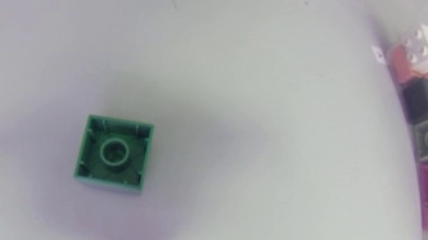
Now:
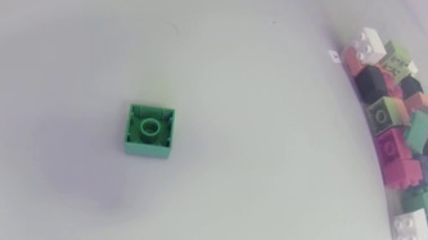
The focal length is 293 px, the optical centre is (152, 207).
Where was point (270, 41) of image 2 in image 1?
[300, 26]
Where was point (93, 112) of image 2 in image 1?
[47, 120]
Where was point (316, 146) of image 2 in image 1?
[351, 177]
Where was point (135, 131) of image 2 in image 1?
[95, 156]
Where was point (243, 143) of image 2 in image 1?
[254, 170]
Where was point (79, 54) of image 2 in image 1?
[39, 38]
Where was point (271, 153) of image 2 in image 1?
[292, 186]
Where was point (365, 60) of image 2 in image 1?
[417, 66]
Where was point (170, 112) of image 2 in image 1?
[146, 128]
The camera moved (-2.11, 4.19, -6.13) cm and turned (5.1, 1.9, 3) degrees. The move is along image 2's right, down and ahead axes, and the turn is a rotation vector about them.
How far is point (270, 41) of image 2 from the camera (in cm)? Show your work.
Match in image 1: (300, 26)
Lens distortion: too large to triangulate
Estimated depth: about 24.8 cm
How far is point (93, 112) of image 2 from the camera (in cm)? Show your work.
Match in image 1: (47, 120)
Lens distortion: too large to triangulate
Estimated depth: about 21.7 cm
